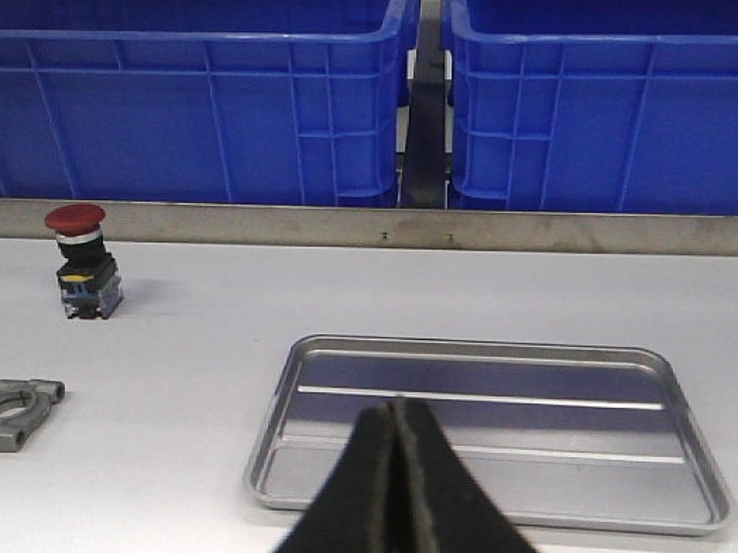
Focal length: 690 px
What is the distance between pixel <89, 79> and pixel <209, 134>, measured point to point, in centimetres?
9.5 cm

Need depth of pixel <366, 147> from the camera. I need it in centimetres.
53.9 cm

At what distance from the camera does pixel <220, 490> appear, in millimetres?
347 mm

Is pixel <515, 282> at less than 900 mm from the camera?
yes

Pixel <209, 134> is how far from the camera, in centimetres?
54.7 cm

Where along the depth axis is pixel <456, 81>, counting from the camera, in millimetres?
524 mm

